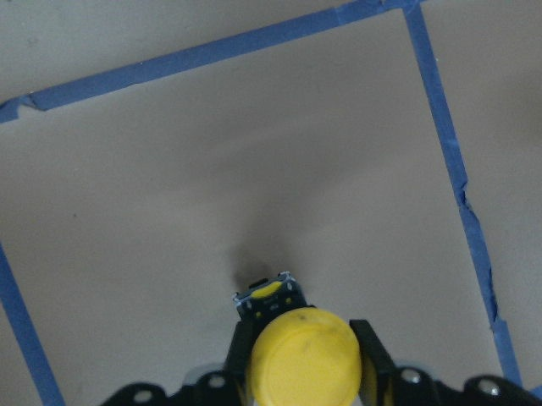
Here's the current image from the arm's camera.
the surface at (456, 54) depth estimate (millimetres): 211
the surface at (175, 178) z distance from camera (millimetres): 200
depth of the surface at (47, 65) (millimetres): 191
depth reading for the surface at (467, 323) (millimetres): 222
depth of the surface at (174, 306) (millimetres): 205
